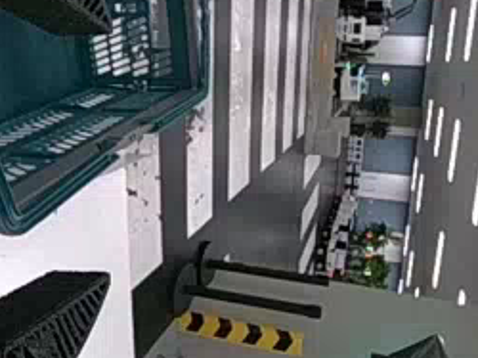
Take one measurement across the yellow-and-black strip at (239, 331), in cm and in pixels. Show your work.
Physical size ≈ 77.7 cm
Edge pixels: (180, 319), (301, 345)
Apparent size = √((301 − 180)² + (345 − 319)²) = 124 px
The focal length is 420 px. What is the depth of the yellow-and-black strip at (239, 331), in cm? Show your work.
Depth = focal length × physical size / apparent size = 420 × 77.7 / 124 = 263.2 cm
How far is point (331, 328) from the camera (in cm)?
260.9
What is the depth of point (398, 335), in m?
2.544
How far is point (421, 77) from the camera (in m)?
13.351
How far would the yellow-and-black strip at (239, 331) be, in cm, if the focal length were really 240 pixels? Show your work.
Depth = focal length × physical size / apparent size = 240 × 77.7 / 124 = 150.4 cm
